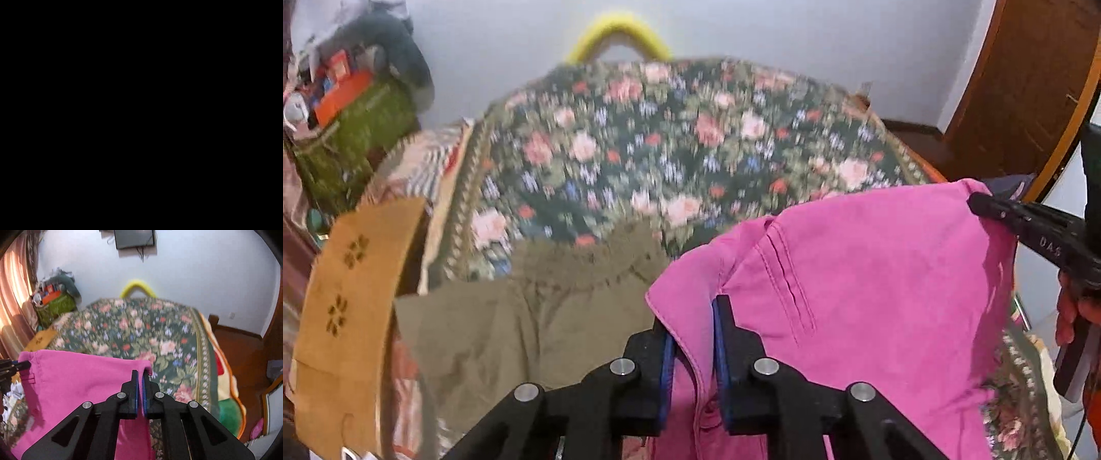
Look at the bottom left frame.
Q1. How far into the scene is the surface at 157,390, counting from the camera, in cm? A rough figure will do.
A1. 9 cm.

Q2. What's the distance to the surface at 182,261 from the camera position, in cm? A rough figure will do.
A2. 80 cm.

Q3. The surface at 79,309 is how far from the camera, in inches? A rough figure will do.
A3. 60 in.

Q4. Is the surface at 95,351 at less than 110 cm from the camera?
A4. Yes.

